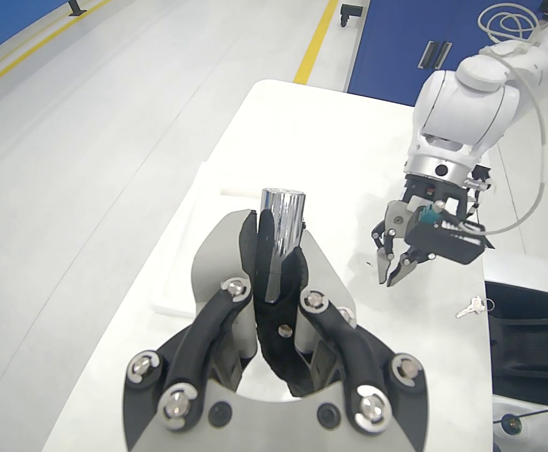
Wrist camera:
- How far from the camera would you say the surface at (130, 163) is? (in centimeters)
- approximately 143 cm
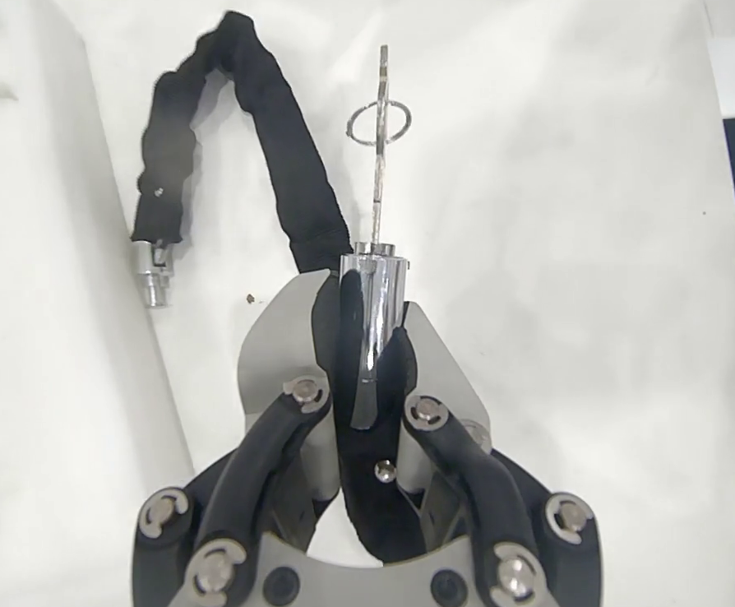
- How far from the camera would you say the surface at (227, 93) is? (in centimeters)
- approximately 22 cm
